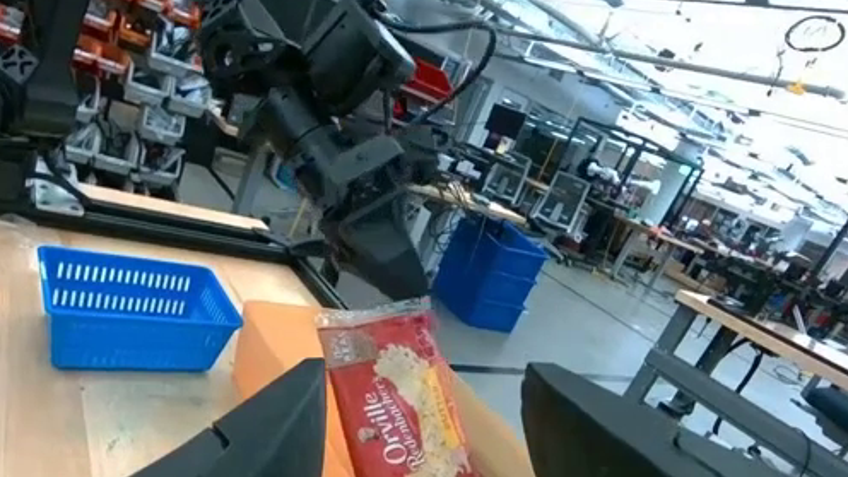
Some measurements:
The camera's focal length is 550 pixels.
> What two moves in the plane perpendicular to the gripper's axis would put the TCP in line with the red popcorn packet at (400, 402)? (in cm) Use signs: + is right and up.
(1.1, -15.0)
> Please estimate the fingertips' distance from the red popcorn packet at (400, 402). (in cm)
27.1
